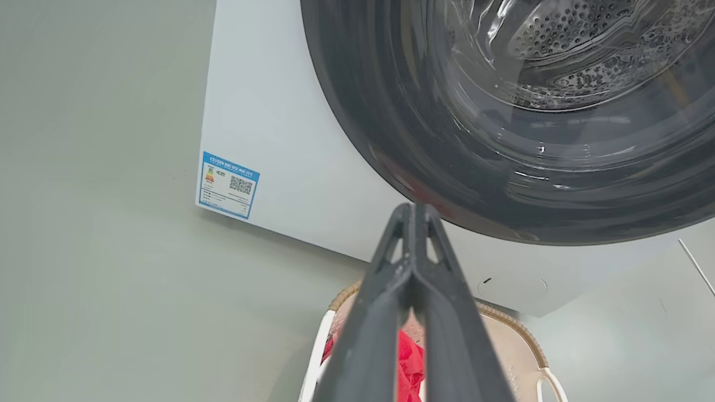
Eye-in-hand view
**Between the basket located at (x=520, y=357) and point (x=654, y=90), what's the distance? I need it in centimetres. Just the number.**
33.5

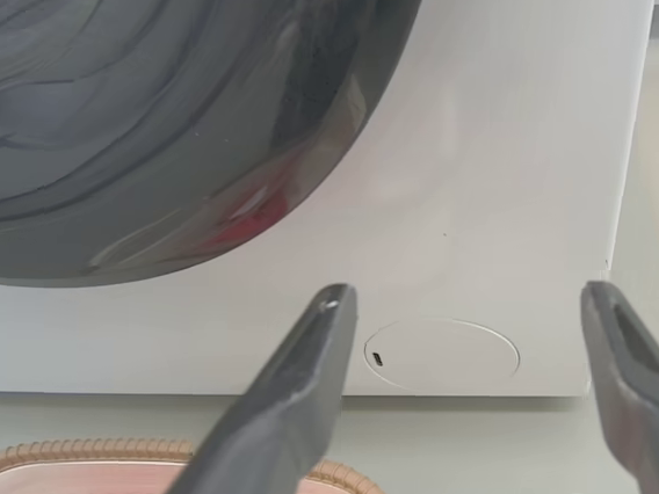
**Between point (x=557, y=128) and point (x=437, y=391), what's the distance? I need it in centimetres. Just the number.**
25.6

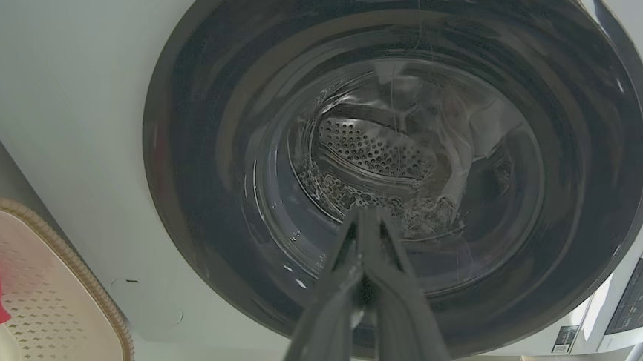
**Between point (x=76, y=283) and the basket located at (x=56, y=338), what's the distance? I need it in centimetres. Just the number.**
7.7

